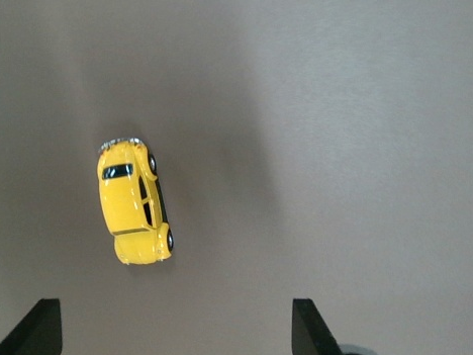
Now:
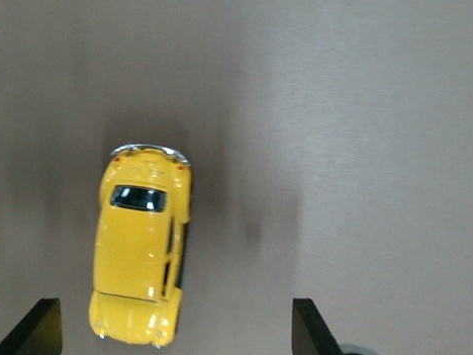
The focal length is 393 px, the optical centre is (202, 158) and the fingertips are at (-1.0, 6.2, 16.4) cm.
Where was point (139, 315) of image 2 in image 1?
[142, 242]
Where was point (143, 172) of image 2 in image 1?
[117, 156]
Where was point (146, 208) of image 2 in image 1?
[123, 176]
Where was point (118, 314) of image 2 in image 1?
[131, 246]
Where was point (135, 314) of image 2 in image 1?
[140, 242]
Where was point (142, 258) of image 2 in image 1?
[129, 205]
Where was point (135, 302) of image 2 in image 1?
[137, 234]
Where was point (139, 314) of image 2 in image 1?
[142, 241]
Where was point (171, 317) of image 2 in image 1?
[163, 239]
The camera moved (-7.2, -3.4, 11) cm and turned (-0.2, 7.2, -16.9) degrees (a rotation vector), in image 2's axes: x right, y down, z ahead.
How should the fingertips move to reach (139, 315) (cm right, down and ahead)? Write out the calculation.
Same point in image 1: (142, 242)
Lens distortion: small
Without the rotation = (142, 242) rotated by (0.2, -7.2, 16.9) degrees = (68, 214)
Shift in y = 214 - 315 = -101 px
Pixels from centre = 214 - 158 = 56 px
Depth = (focal length * move down - pixels from centre * move ahead) / shift = (393 * (-3.4) - 56 * 11) / (-101) = (-1336.2 - 616) / (-101) = -1952.2 / (-101) = 19.3 cm
Right of the camera = (x - centre x) * depth / focal length = (139 - 202) * 19.3 / 393 = -3.1 cm
Down from the camera = (y - centre y) * depth / focal length = (315 - 158) * 19.3 / 393 = 7.7 cm
Offset = (right, down, depth) - fingertips = (-3.1, 7.7, 19.3) - (-1.0, 6.2, 16.4) = (-2.1, 1.5, 2.9) cm
Would the fingertips close on that exact spot? no
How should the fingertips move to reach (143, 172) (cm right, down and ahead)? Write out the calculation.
Same point in image 1: (117, 156)
Lens distortion: small
Without the rotation = (117, 156) rotated by (0.2, -7.2, 16.9) degrees = (69, 122)
Shift in x = 69 - 143 = -74 px
Pixels from centre = 69 - 202 = -133 px
Depth = (focal length * move right - pixels from centre * move ahead) / shift = (393 * (-7.2) - (-133) * 11) / (-74) = (-2829.6 - (-1463)) / (-74) = -1366.6 / (-74) = 18.5 cm
Right of the camera = (x - centre x) * depth / focal length = (143 - 202) * 18.5 / 393 = -2.8 cm
Down from the camera = (y - centre y) * depth / focal length = (172 - 158) * 18.5 / 393 = 0.7 cm
Offset = (right, down, depth) - fingertips = (-2.8, 0.7, 18.5) - (-1.0, 6.2, 16.4) = (-1.8, -5.5, 2.1) cm
Would the fingertips close on that exact spot? no
